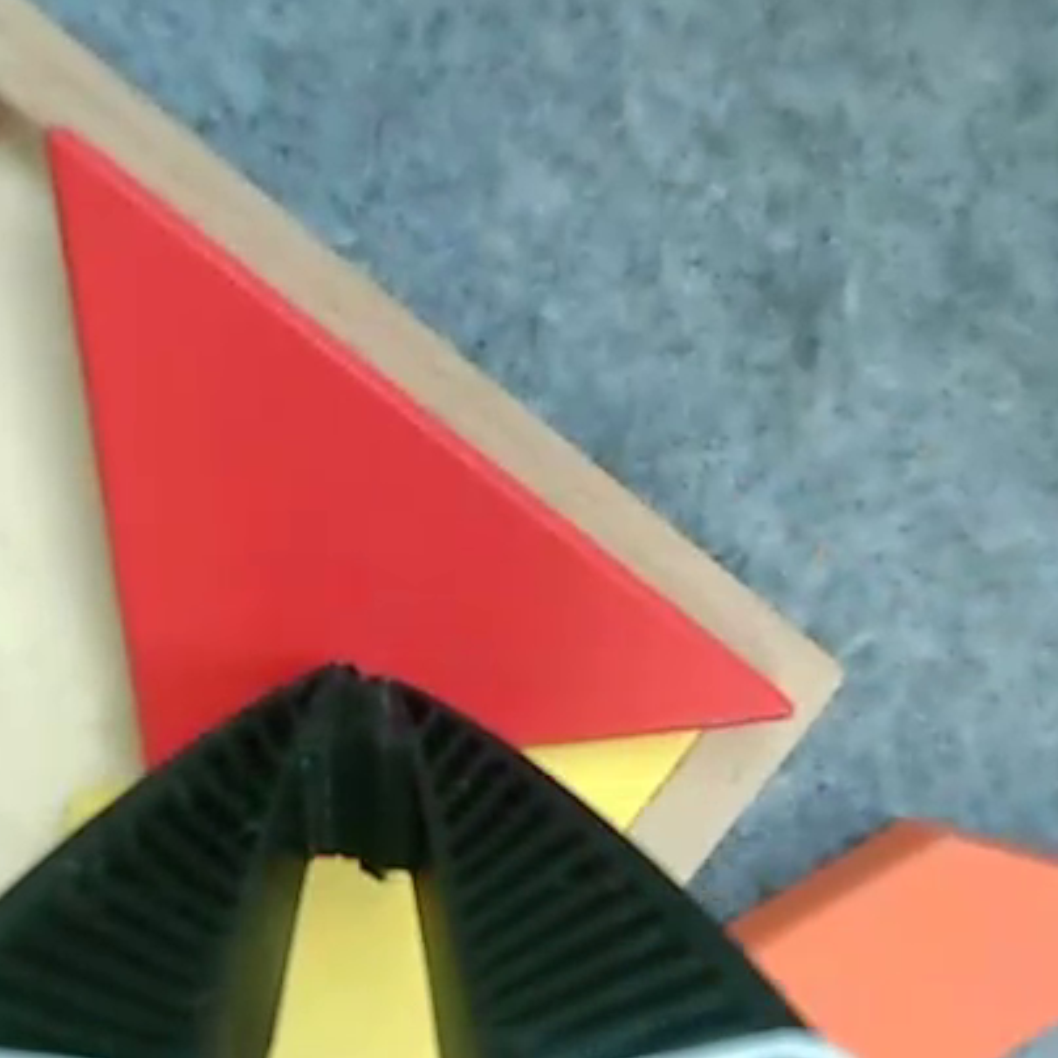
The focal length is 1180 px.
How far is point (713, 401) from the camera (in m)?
0.137
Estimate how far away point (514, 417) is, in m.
0.127
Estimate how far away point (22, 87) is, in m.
0.122
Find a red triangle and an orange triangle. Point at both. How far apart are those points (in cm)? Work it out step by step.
Red triangle: pixel (299, 519), depth ≈ 11.9 cm
Orange triangle: pixel (941, 946), depth ≈ 13.1 cm
Offset across the image ≈ 8.4 cm
Depth offset = 13.1 - 11.9 = 1.2 cm
Total distance = √(offset across the image² + depth offset²) = √(8.4² + 1.2²) = 8.5 cm
